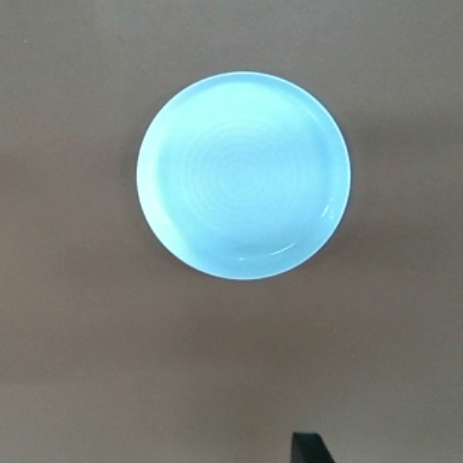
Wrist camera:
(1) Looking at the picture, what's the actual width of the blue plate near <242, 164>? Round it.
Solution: 18 cm
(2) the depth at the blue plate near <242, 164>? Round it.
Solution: 48 cm
